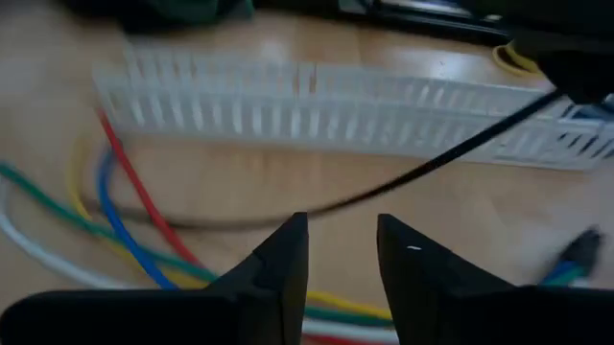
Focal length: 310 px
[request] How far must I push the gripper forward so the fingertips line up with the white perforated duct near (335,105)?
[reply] ~13.0 centimeters.
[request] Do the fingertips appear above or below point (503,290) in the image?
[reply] Above.
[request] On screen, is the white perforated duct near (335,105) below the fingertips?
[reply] No.
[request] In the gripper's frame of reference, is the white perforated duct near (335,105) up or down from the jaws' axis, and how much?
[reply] Up by 2.2 centimeters.
